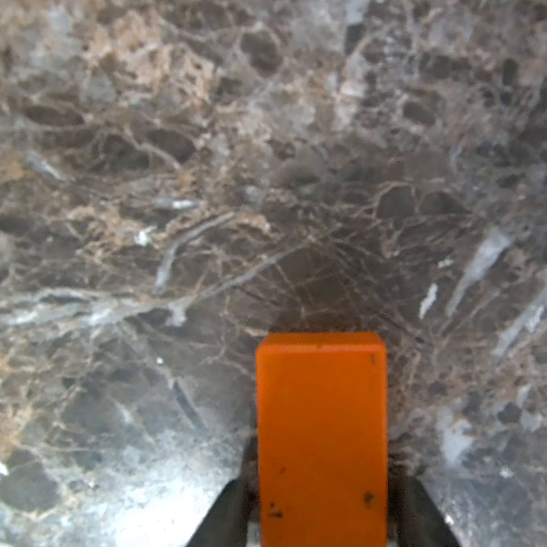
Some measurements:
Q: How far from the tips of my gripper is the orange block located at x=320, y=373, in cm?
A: 3.7 centimetres.
